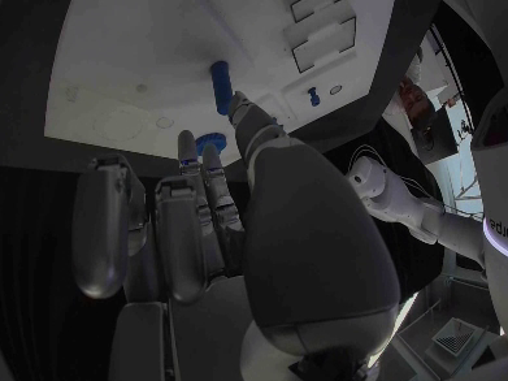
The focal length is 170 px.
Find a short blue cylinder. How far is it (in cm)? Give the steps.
Position in the image: (222, 86)
Endpoints: (218, 61), (226, 114)
Span in the image = √((226 - 218)² + (114 - 61)²) = 54 px
Physical span ≈ 4.1 cm
Depth = focal length × physical span / span in the image = 170 × 4.1 / 54 = 12.9 cm
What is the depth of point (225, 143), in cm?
30.8
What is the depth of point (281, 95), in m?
0.24
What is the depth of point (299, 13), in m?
0.12
